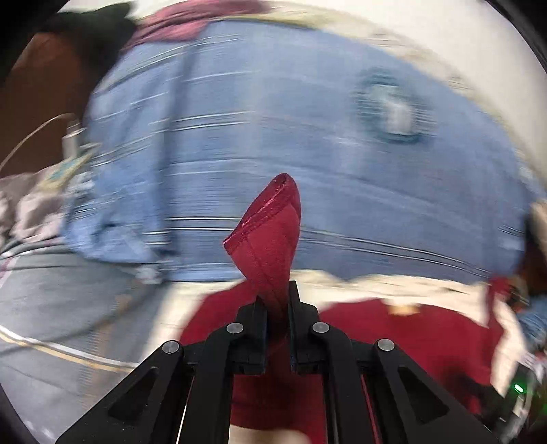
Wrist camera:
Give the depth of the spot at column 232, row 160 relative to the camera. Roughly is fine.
34 cm.
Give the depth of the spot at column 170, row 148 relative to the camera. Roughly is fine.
33 cm.
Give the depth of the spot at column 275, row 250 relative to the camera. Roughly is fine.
10 cm.
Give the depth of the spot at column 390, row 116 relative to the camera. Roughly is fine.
32 cm.
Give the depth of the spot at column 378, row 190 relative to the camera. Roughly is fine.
36 cm.
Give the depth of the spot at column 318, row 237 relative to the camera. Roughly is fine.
39 cm.
